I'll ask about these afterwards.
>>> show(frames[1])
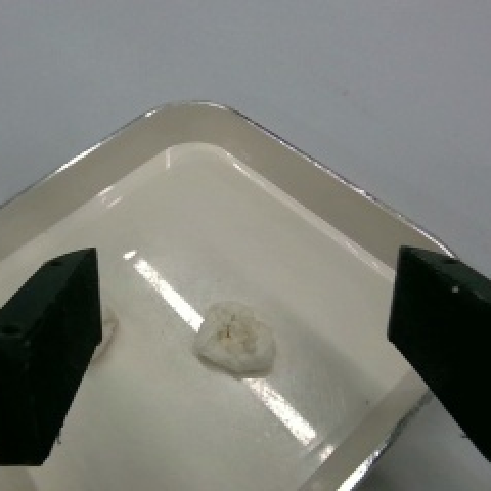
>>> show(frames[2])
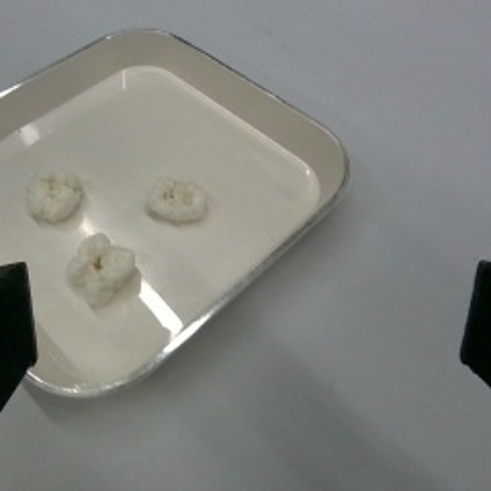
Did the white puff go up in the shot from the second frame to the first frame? no
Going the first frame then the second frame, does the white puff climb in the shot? yes
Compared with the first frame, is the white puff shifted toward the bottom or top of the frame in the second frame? top
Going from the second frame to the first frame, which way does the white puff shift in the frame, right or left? right
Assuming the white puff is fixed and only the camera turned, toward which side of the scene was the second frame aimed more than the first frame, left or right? right
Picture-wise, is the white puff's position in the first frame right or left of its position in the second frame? right
